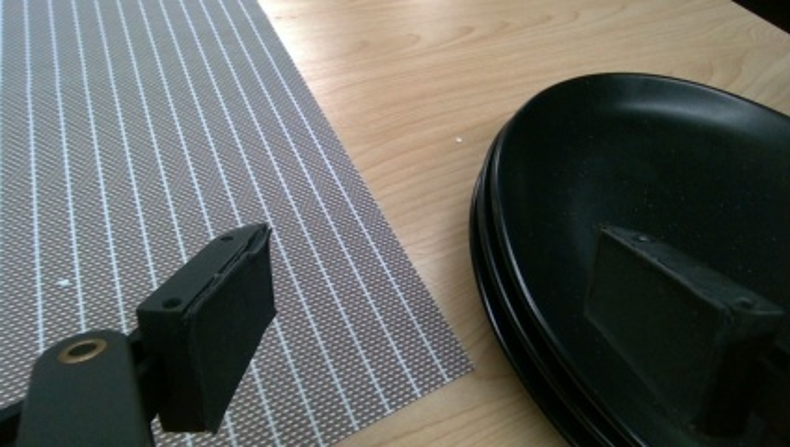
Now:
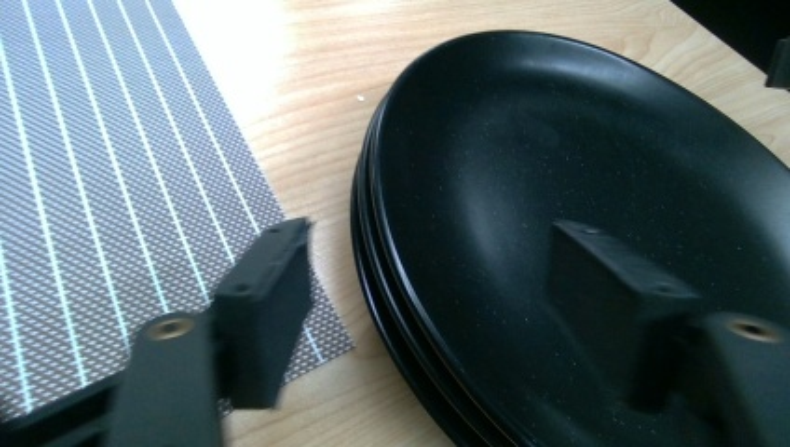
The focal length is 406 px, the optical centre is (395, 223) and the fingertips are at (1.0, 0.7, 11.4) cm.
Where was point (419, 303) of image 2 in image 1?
[543, 320]
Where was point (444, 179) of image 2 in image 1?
[551, 216]
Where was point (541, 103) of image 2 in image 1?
[637, 140]
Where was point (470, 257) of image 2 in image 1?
[582, 289]
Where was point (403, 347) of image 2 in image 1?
[528, 364]
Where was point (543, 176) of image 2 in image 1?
[643, 210]
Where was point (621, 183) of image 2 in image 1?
[724, 214]
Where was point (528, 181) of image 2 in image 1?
[629, 216]
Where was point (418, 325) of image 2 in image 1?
[543, 339]
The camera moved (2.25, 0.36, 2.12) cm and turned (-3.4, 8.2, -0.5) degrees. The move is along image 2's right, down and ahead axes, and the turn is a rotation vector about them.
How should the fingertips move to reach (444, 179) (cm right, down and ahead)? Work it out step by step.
Same point in image 1: (551, 216)
Lens distortion: small
Corrected for the turn = (551, 216) rotated by (3.4, -8.2, 0.5) degrees = (488, 194)
Shift in x = 488 − 444 = 44 px
Pixels from centre = 488 − 395 = 93 px
Depth = (focal length × move right − pixels from centre × move ahead) ÷ shift = (406 × 2.25 − 93 × 2.12) ÷ 44 = (913.5 − 197.16) ÷ 44 = 716.34 ÷ 44 = 16.3 cm
Right of the camera = (x − centre x) × depth ÷ focal length = (444 − 395) × 16.3 ÷ 406 = 2.0 cm
Down from the camera = (y − centre y) × depth ÷ focal length = (179 − 223) × 16.3 ÷ 406 = -1.8 cm
Offset = (right, down, depth) − fingertips = (2.0, -1.8, 16.3) − (1.0, 0.7, 11.4) = (1.0, -2.5, 4.9) cm
Is that point where the fingertips would close? no
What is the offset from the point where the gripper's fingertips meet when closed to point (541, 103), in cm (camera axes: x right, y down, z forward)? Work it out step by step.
Same point in image 1: (637, 140)
Lens distortion: small, but the point shifts too little to triangulate reliably
Estimated depth ≈ 20.2 cm
Right of the camera = (x − centre x) × depth ÷ focal length = (541 − 395) × 20.2 ÷ 406 = 7.3 cm
Down from the camera = (y − centre y) × depth ÷ focal length = (103 − 223) × 20.2 ÷ 406 = -6.0 cm
Offset = (right, down, depth) − fingertips = (7.3, -6.0, 20.2) − (1.0, 0.7, 11.4) = (6.3, -6.7, 8.8) cm
Is that point where the fingertips would close? no
